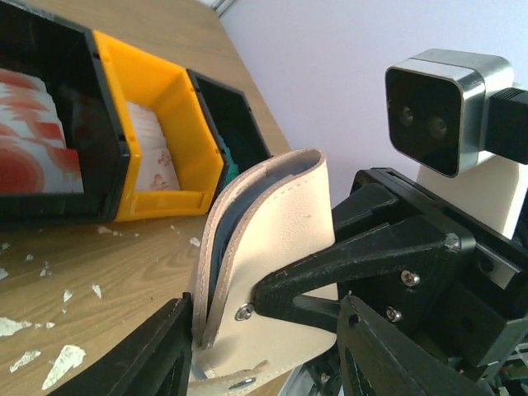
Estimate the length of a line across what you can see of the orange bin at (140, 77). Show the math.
Physical size ~ 18.4 cm
Opposite edges: (153, 55), (172, 216)
Apparent size = sqrt((172 - 153)**2 + (216 - 55)**2) = 162 px
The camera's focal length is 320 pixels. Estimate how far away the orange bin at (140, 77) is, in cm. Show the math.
Depth = focal length * physical size / apparent size = 320 * 18.4 / 162 = 36.3 cm
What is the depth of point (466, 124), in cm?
11.5
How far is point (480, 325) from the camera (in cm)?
12.8
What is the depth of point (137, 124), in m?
0.385
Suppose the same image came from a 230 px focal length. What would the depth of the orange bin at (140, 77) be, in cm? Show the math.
Depth = focal length * physical size / apparent size = 230 * 18.4 / 162 = 26.1 cm
